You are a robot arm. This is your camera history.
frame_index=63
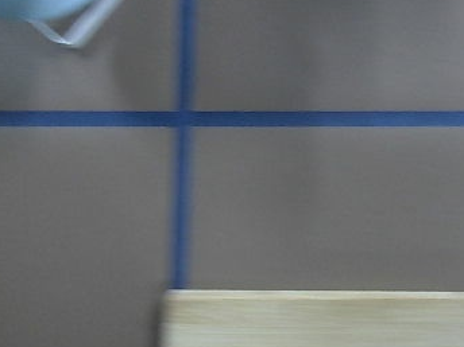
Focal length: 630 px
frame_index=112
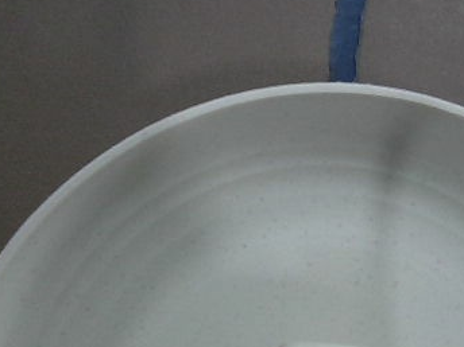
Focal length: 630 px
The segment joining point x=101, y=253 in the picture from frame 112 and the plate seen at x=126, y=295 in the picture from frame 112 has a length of 15 mm.
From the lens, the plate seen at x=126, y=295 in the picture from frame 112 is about 185 mm away.
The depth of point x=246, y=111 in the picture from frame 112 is 172 mm.
